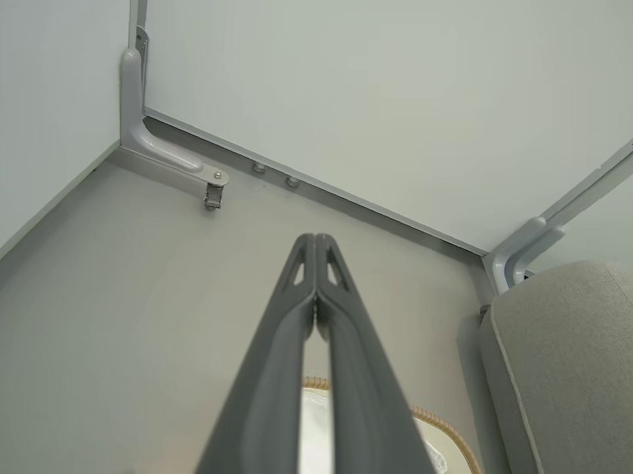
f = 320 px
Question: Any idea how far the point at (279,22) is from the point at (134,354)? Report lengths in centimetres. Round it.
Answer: 63 cm or so.

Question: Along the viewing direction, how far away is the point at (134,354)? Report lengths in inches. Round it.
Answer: It's about 18 in away.

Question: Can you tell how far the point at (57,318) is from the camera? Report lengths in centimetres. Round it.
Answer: 45 cm, roughly.

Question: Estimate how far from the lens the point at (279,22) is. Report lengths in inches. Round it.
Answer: It's roughly 23 in from the lens.

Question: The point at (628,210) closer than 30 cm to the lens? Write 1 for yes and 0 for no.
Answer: 0

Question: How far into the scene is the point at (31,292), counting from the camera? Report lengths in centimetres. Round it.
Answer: Roughly 46 cm from the viewpoint.

